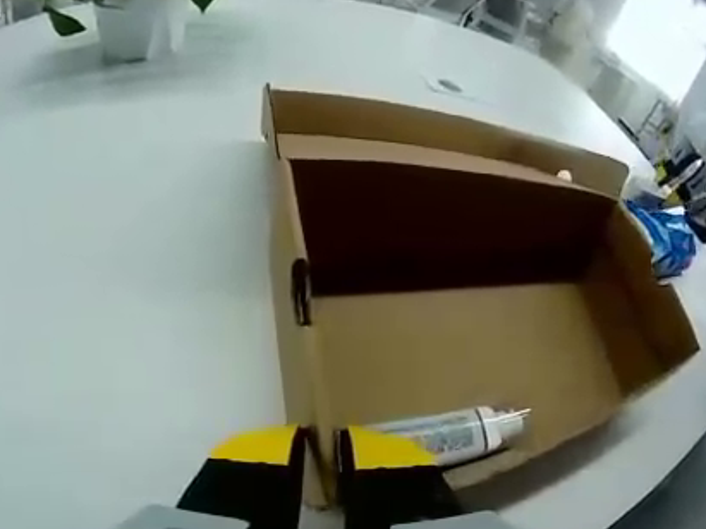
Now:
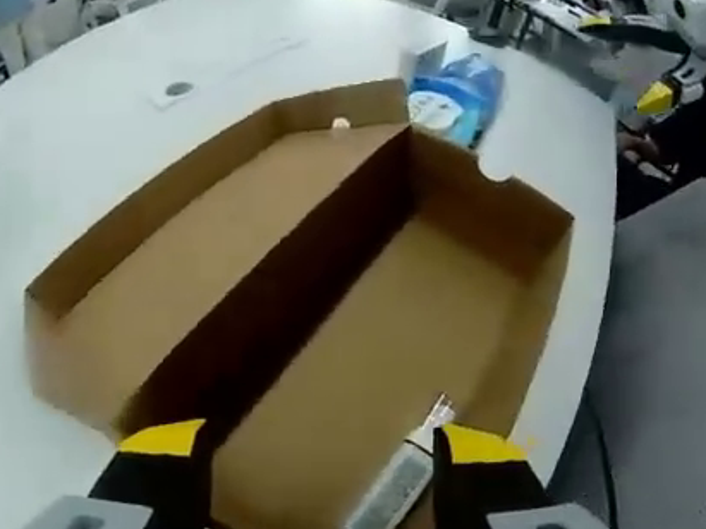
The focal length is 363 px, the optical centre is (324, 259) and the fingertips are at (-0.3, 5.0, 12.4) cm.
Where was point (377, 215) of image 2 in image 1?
[553, 254]
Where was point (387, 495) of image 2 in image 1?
[426, 436]
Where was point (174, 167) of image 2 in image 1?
[425, 111]
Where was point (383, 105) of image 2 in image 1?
[603, 177]
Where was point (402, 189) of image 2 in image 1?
[583, 251]
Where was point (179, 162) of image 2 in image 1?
[431, 111]
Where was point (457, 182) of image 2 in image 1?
[625, 270]
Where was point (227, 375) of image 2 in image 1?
[373, 261]
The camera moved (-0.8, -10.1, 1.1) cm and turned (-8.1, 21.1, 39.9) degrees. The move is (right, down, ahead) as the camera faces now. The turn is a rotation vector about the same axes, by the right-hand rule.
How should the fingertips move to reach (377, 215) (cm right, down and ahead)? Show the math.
In image 1: (553, 254)
Lens distortion: too large to triangulate
Depth ≈ 29.4 cm
Right of the camera = (x - centre x) * depth / focal length = (377 - 324) * 29.4 / 363 = 4.3 cm
Down from the camera = (y - centre y) * depth / focal length = (215 - 259) * 29.4 / 363 = -3.6 cm
From the fingertips = (right, down, depth) - fingertips = (4.3, -3.6, 29.4) - (-0.3, 5.0, 12.4) = (4.6, -8.6, 17.0) cm
If I closed now, would that point be between the fingertips? no
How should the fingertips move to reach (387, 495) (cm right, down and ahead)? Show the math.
In image 1: (426, 436)
Lens distortion: too large to triangulate
Depth ≈ 17.2 cm
Right of the camera ≈ 3.6 cm
Down from the camera ≈ 13.4 cm
From the fingertips = (right, down, depth) - fingertips = (3.6, 13.4, 17.2) - (-0.3, 5.0, 12.4) = (3.9, 8.4, 4.8) cm
If I closed now, would that point be between the fingertips? no
